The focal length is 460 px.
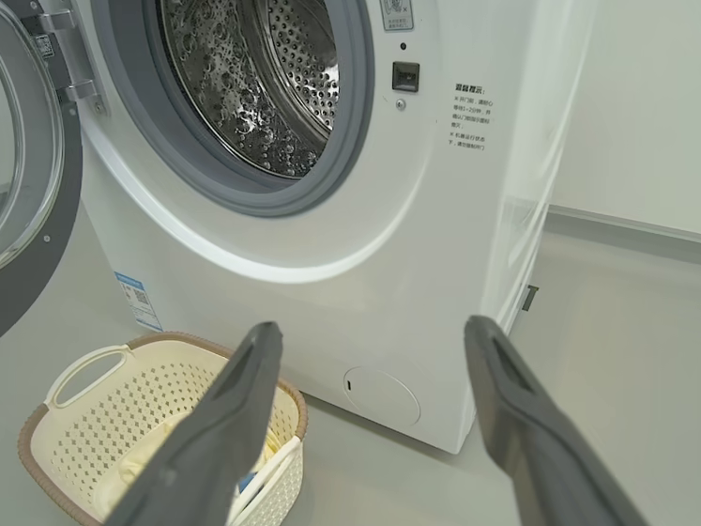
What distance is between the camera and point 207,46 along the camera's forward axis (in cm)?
56.2

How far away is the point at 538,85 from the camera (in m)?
0.338

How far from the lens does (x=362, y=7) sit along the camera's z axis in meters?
0.353

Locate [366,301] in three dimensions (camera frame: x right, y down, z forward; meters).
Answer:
(0.016, 0.041, 0.497)

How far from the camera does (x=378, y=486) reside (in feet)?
1.885

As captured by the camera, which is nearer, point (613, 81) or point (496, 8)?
point (496, 8)

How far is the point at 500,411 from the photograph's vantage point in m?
0.084

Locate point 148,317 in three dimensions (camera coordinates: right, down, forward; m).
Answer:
(-0.327, 0.090, 0.773)

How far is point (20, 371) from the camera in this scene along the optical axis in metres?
0.770

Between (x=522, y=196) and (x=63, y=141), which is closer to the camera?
(x=522, y=196)

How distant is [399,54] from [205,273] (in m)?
0.386

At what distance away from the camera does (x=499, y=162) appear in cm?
34.5

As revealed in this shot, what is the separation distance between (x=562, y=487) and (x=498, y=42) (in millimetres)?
302

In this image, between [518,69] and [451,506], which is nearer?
[518,69]

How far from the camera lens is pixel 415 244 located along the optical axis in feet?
1.394

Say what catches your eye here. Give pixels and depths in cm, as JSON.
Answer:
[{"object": "small blue label", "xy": [136, 297], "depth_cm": 75.4}]

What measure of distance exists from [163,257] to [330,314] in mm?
265

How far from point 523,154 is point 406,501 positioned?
42.2cm
